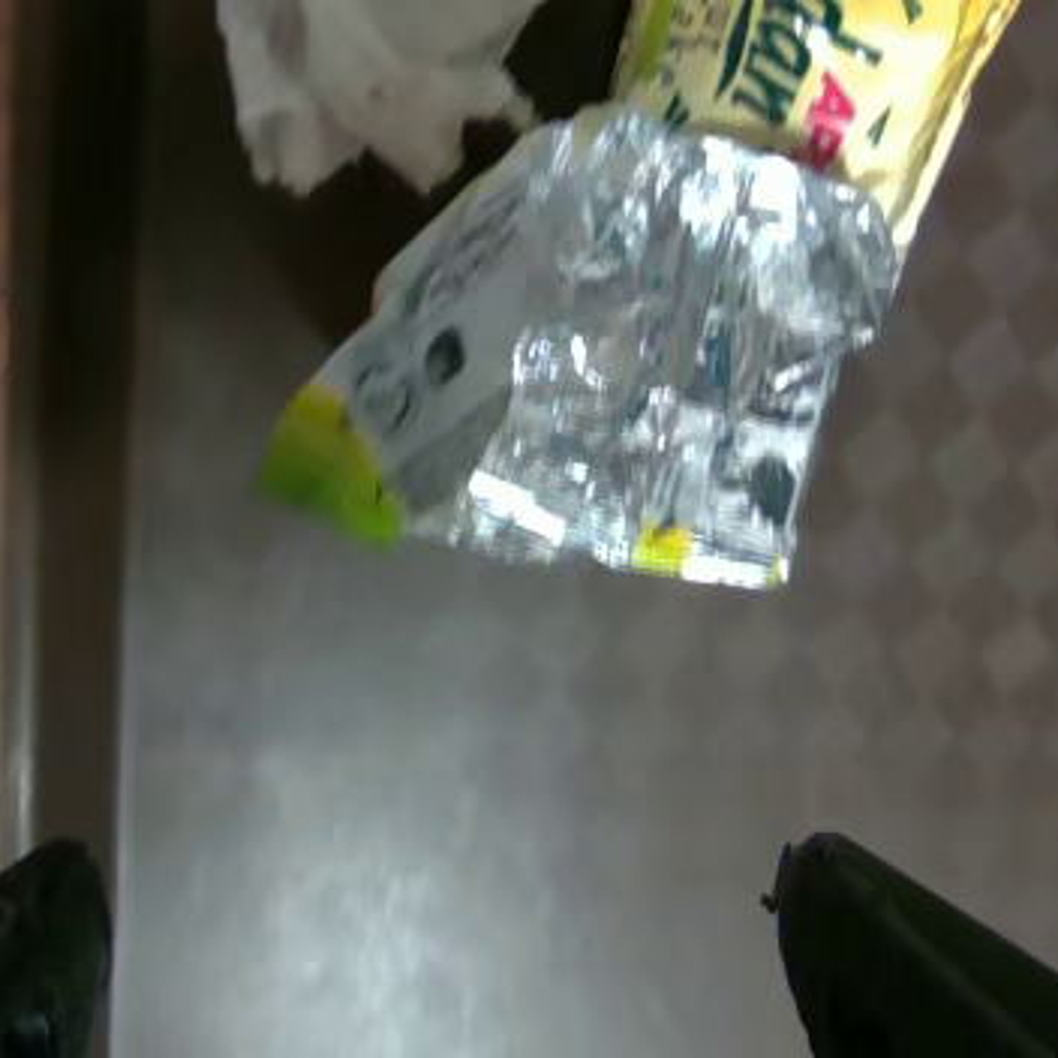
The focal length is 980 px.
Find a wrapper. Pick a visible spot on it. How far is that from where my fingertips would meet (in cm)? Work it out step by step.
Where the fingertips would meet: pixel (428, 889), depth ≈ 9.5 cm
Wrapper: pixel (560, 410), depth ≈ 12.0 cm
Forward = object depth - fingertip depth = 12.0 - 9.5 = 2.5 cm
Right of the fingertips ≈ 1.6 cm
Down from the fingertips ≈ -5.0 cm
Straight-line distance = √(forward² + right² + down²) = √(2.5² + 1.6² + (-5.0)²) = 5.8 cm
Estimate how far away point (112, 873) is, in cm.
16.7
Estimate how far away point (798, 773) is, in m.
0.184
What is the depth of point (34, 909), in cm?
8.1
